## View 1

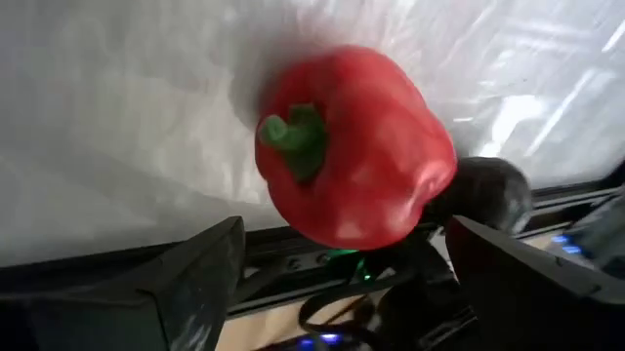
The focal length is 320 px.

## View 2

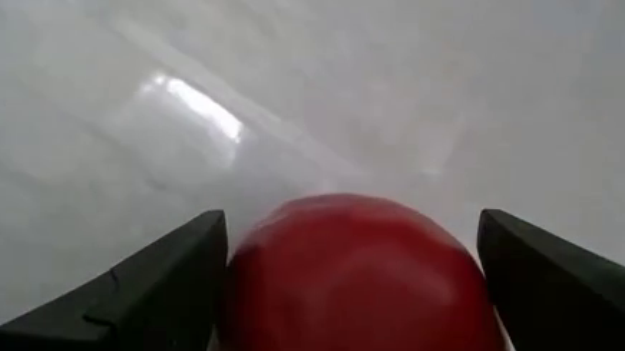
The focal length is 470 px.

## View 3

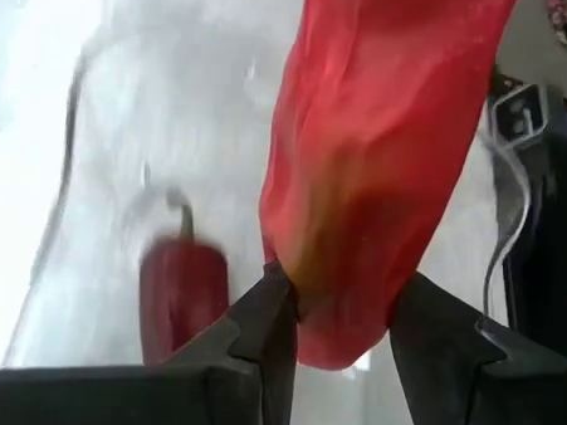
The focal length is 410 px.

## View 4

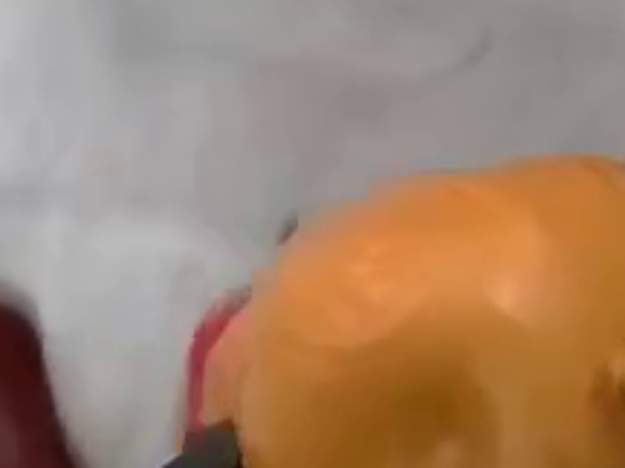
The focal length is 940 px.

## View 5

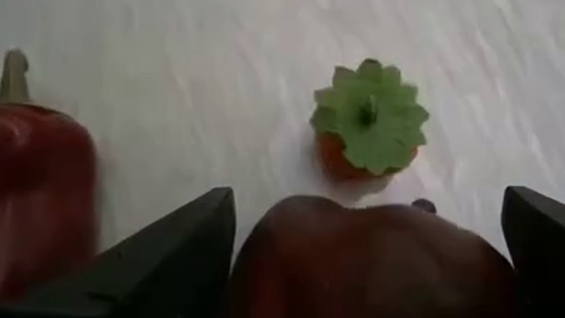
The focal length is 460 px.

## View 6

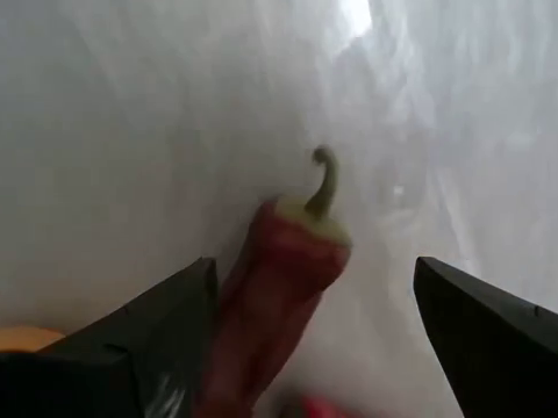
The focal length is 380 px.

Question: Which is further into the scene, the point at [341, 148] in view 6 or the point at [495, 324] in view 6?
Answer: point at [341, 148] in view 6

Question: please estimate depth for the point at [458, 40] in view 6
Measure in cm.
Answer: 13

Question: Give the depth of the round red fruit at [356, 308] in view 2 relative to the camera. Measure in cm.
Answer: 9

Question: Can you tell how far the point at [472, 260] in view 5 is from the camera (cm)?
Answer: 9

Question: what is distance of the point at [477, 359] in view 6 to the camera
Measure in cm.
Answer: 8

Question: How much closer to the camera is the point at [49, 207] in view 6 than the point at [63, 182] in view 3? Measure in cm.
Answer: 7

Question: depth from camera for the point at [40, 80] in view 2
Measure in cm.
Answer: 14

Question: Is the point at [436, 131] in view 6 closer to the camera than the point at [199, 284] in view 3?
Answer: yes

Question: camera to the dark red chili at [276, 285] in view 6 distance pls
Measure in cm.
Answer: 12

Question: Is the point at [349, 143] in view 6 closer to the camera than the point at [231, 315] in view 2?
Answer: no

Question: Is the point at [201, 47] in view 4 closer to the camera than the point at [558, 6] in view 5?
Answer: no

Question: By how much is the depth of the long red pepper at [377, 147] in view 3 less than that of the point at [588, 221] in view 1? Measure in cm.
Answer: 38

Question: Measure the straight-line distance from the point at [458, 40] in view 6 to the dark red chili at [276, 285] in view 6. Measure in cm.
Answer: 10

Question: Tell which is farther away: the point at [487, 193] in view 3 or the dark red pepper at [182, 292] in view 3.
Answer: point at [487, 193] in view 3

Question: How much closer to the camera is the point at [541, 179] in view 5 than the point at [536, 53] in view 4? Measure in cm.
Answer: 18

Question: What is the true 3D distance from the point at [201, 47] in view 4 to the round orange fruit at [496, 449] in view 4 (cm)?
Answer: 23

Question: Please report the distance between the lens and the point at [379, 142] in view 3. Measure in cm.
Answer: 7

